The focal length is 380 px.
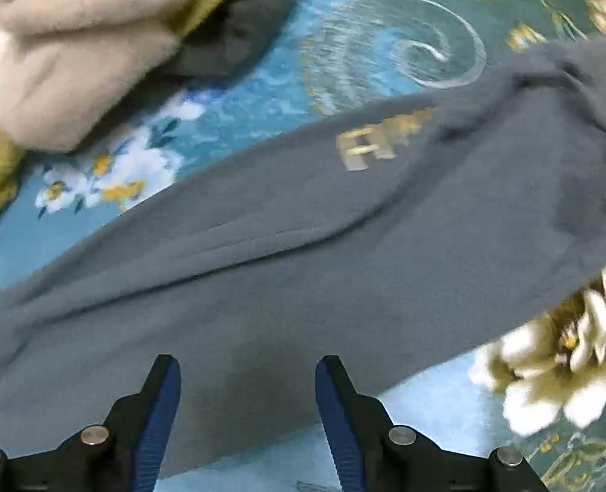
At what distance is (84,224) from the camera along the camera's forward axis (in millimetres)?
288

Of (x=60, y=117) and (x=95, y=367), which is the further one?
(x=95, y=367)

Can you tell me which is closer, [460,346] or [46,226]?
[460,346]

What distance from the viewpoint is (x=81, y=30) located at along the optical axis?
0.642ft

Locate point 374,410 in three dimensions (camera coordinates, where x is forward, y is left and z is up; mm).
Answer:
(87, -19, -41)

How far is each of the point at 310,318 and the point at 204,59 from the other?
0.670 ft

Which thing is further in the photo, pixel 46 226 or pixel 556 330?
pixel 46 226

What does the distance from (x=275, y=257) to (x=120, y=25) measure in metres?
0.196

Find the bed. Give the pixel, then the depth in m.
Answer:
(359, 38), 0.257 m

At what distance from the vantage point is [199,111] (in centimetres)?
27.5

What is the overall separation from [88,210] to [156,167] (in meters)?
0.079

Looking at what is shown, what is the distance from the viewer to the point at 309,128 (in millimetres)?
251

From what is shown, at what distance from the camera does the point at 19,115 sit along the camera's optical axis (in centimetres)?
21.2

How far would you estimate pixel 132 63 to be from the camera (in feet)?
0.727

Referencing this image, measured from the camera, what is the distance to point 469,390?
0.231 meters

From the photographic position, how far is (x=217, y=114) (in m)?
0.273

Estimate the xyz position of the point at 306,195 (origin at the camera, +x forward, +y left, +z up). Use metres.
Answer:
(0.250, -0.002, 0.034)

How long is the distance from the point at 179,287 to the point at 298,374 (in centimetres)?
10.5
